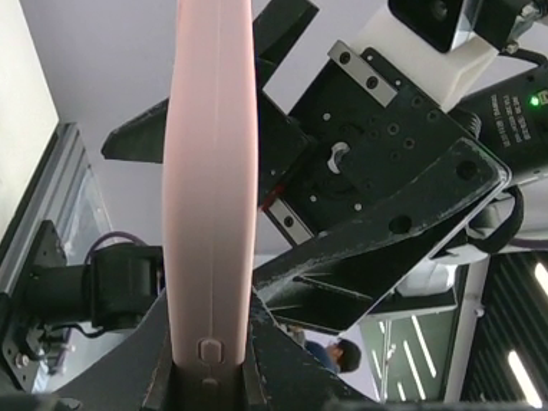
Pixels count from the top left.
### Order point 522,82 and point 402,217 by distance to the camera: which is closest?
(A) point 402,217
(B) point 522,82
A

### How much more remote from the camera is point 537,187 than point 73,65?
(A) 16.9 cm
(B) 10.2 cm
A

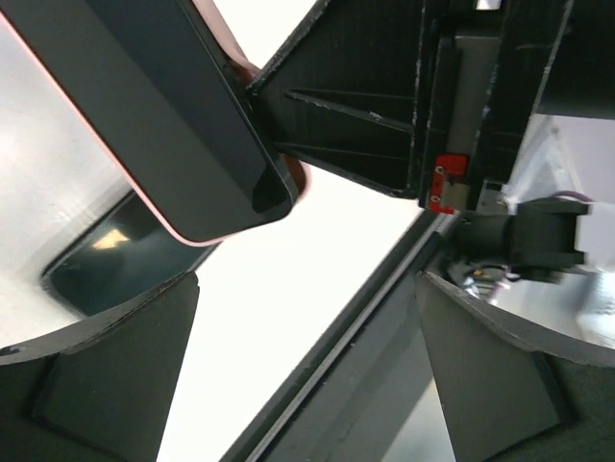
### Order point 401,411 and point 84,377 by distance to the camera: which is closest?
(A) point 401,411
(B) point 84,377
B

### How much more remote from the camera is point 291,342 than point 177,267?
(A) 14.9 cm
(B) 6.9 cm
(C) 1.5 cm
(D) 3.2 cm
B

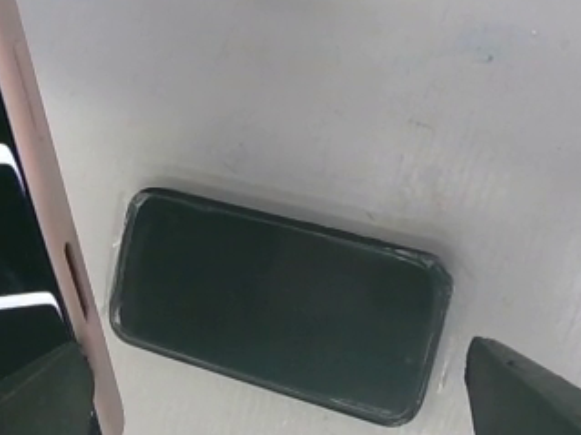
### Order point 561,424 and point 226,323 by distance to the camera: which is closest?
(A) point 561,424
(B) point 226,323
A

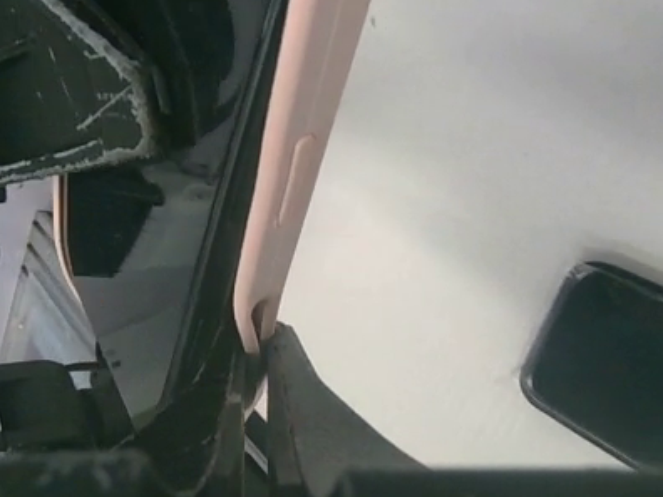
### Order point 412,44 and point 625,297 by distance to the camera: which is closest?
(A) point 412,44
(B) point 625,297
B

